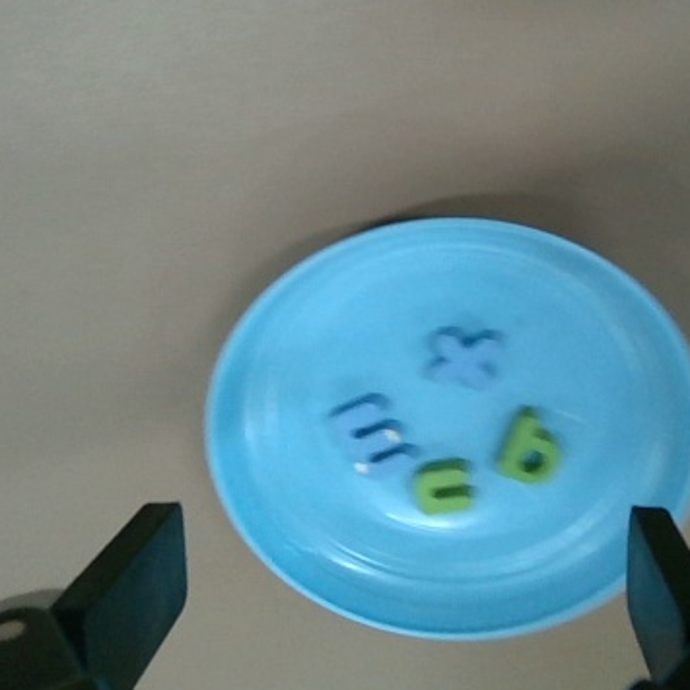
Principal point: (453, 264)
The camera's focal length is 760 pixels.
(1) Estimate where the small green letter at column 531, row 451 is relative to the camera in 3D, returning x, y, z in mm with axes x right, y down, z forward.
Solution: [34, 81, 328]
